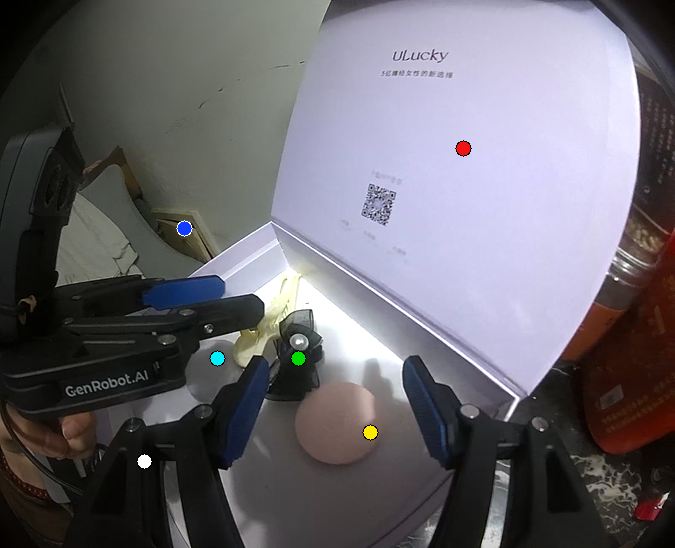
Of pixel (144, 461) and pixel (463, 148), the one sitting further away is pixel (463, 148).
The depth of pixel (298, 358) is 15.1 centimetres.
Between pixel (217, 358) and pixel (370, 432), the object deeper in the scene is pixel (217, 358).
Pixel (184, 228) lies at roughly 72.6 centimetres from the camera.
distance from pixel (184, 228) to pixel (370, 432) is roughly 83.8 centimetres
